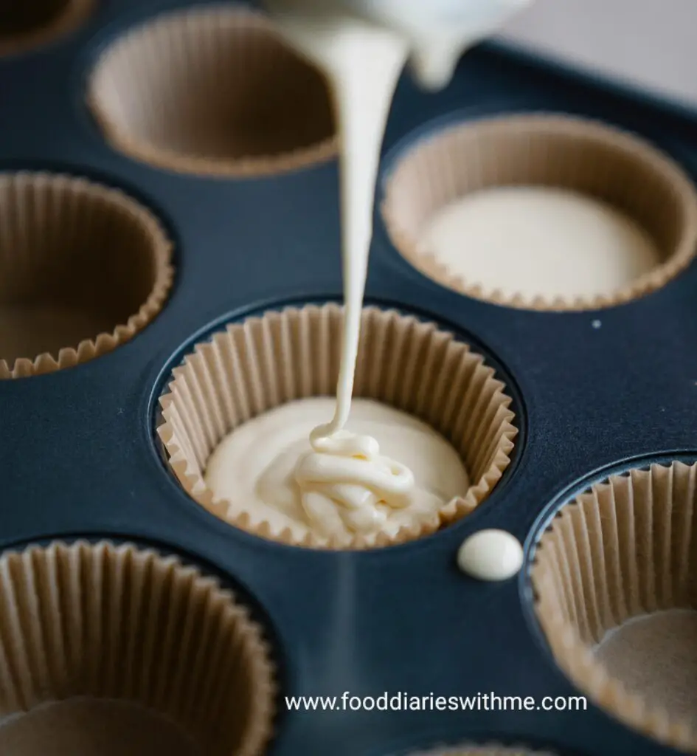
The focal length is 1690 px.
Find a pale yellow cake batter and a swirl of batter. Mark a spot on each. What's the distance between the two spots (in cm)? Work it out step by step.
Pale yellow cake batter: at (327, 490), depth ≈ 32.9 cm
Swirl of batter: at (349, 483), depth ≈ 32.7 cm
Difference across the image ≈ 0.5 cm
Depth difference = 32.9 − 32.7 = 0.2 cm
Distance = √(difference across the image² + depth difference²) = √(0.5² + 0.2²) = 0.5 cm
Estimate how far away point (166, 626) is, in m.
0.315
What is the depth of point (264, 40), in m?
0.455
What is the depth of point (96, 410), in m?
0.333
